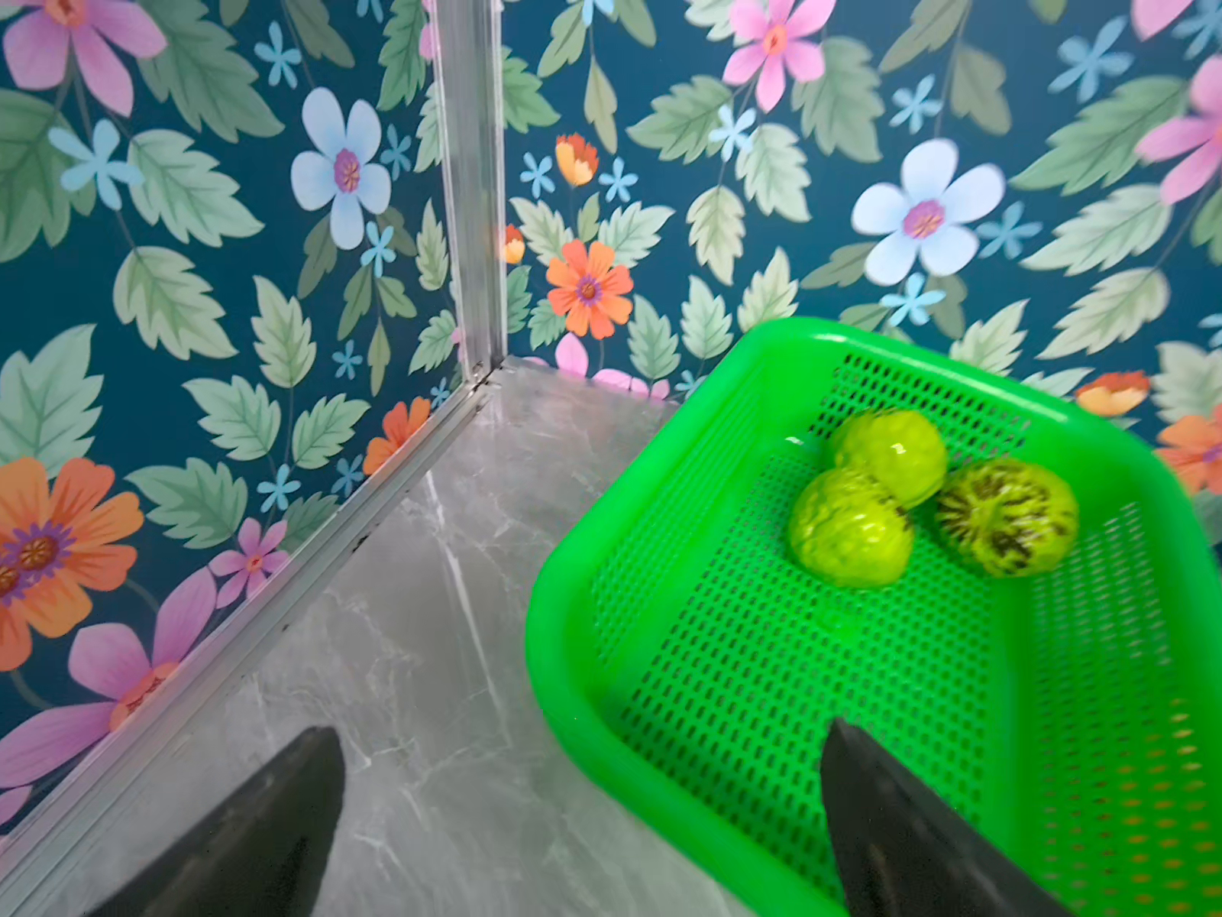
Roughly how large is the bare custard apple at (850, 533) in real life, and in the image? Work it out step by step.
True span: about 6.5 cm
Endpoints: (827, 581), (877, 481)
Span in the image = sqrt((877 - 827)^2 + (581 - 481)^2) = 112 px
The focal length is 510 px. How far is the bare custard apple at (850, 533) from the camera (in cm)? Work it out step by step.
Distance from the camera = focal length * true span / span in the image = 510 * 6.5 / 112 = 29.6 cm
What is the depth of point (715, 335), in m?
0.470
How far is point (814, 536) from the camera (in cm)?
31.7
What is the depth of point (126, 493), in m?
0.273
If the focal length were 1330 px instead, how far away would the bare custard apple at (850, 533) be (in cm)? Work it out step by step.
Distance from the camera = focal length * true span / span in the image = 1330 * 6.5 / 112 = 77.2 cm
